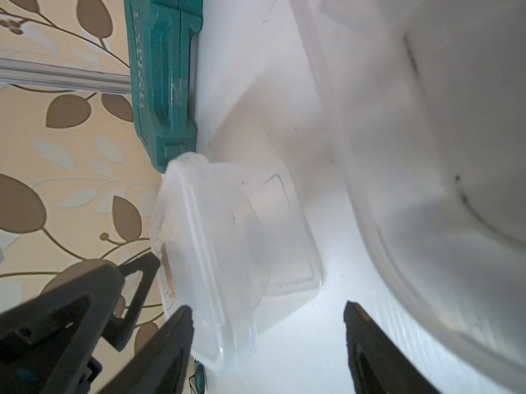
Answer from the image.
Where do I need to move, side to side and up and down, to be pointing at the green case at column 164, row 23?
Answer:
Left: 11.4 cm; up: 13.6 cm
What depth does the camera see the green case at?
Answer:
About 24.6 cm
